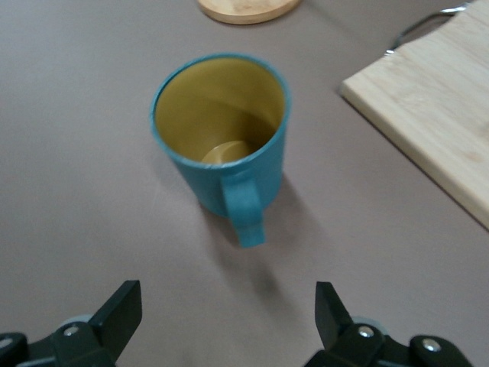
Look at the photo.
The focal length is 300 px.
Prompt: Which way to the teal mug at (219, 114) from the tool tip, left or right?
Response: The teal mug at (219, 114)? left.

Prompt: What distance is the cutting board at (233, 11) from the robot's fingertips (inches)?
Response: Around 12.5 inches to the cutting board at (233, 11).

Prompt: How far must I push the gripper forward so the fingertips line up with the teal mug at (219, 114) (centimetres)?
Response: 7.9 centimetres ahead.

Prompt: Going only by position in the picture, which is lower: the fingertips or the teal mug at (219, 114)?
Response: The fingertips are lower in the picture.

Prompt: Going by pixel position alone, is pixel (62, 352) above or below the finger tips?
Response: Pixel (62, 352) appears below the finger tips in the image.

